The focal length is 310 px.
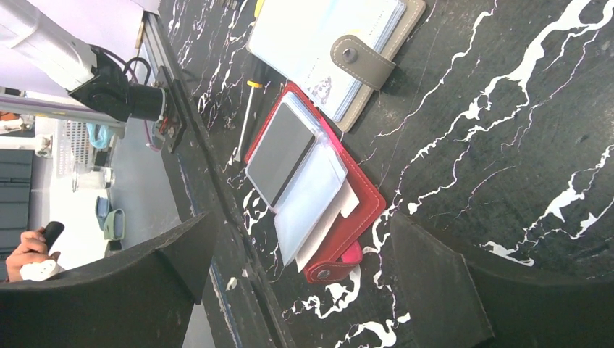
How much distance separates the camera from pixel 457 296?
0.279 ft

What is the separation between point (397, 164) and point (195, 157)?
356mm

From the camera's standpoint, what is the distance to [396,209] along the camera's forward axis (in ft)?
0.709

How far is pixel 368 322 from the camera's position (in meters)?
0.228

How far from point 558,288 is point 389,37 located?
205mm

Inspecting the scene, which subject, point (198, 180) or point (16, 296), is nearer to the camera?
point (16, 296)

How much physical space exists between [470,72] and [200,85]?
1.323 feet

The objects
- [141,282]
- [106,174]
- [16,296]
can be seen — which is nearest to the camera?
[16,296]

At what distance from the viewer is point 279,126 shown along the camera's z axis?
289 mm

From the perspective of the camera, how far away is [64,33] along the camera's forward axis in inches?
17.10

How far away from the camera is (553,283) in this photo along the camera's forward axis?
5.4 cm

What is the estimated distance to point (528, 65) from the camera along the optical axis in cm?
16.2

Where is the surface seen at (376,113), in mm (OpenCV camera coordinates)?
(51, -47, 232)

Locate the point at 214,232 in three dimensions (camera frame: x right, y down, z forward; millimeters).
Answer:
(-44, 26, 148)

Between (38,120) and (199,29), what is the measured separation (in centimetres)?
129.3

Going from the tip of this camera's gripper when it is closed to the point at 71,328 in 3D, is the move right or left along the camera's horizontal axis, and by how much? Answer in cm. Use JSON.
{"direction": "left", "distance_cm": 3.5}

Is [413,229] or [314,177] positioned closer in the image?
[413,229]

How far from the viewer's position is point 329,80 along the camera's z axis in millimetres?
253

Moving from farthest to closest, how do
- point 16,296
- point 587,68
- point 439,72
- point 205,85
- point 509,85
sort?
point 205,85, point 439,72, point 509,85, point 587,68, point 16,296

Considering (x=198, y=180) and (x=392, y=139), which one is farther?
(x=198, y=180)

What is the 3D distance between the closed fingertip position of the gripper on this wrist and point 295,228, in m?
0.105

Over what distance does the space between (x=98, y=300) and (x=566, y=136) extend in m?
0.193

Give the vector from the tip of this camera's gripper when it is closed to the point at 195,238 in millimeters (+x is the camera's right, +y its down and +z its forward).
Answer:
(-35, 6, -29)

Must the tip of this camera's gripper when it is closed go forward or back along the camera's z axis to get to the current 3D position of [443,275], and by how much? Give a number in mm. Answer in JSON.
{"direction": "back", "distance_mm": 56}

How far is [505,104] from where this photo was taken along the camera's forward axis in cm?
16.9

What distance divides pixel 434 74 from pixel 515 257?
0.384ft

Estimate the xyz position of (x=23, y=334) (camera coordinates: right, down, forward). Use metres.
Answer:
(-0.046, 0.026, 0.051)
